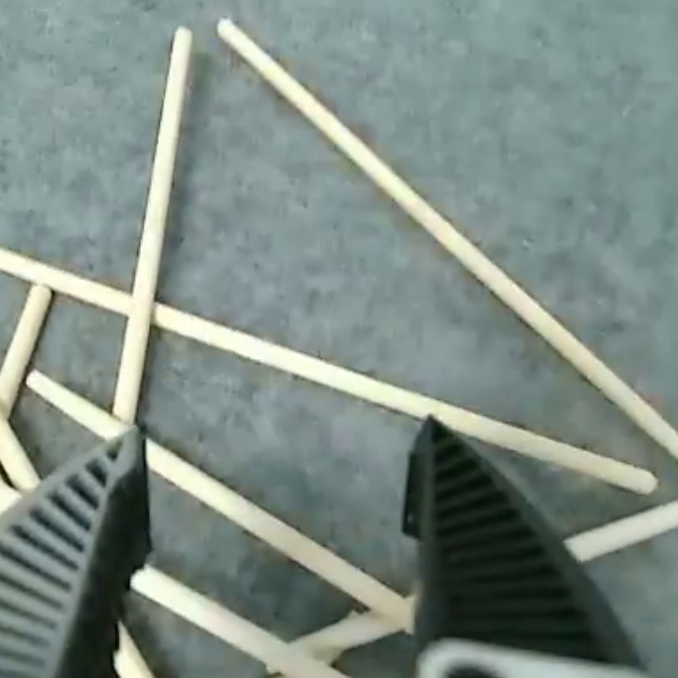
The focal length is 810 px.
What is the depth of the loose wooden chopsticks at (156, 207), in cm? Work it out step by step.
Physical span ≈ 9.0 cm
Edge pixels: (123, 420), (184, 27)
Apparent span = √((184 - 123)² + (420 - 27)²) = 398 px
Depth = focal length · physical span / apparent span = 810 · 9.0 / 398 = 18.3 cm
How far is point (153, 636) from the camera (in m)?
0.15
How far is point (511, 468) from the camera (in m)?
0.17
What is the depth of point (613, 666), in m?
0.08
